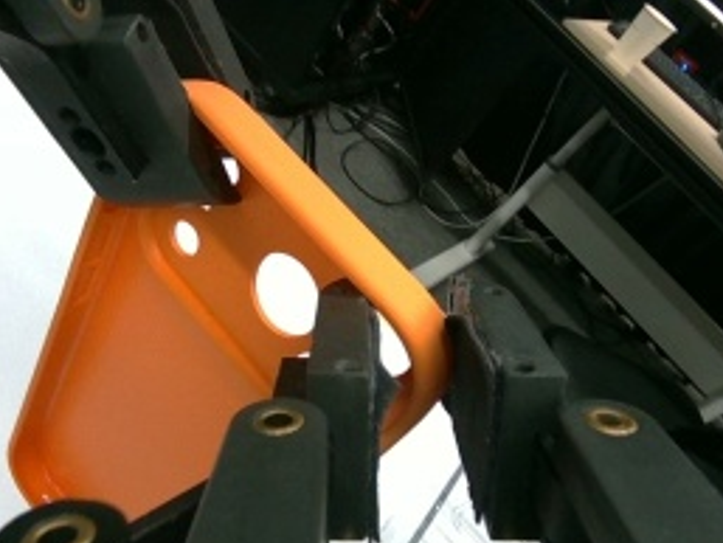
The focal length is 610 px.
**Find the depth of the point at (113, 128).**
95 mm

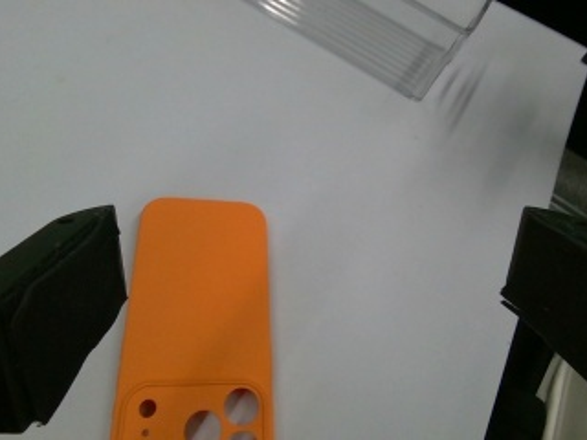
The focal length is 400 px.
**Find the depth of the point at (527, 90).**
403 mm

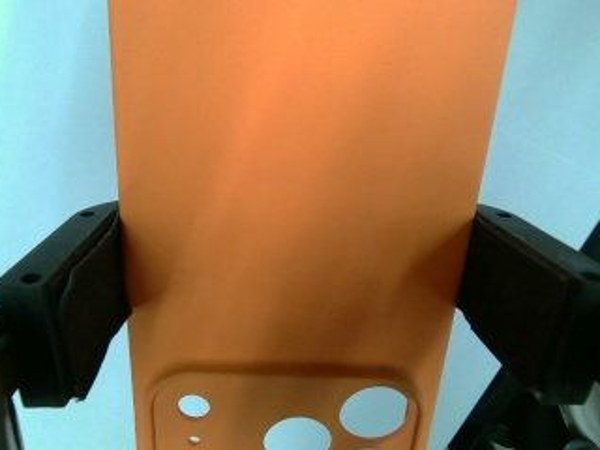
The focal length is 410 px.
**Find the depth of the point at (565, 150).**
208 mm

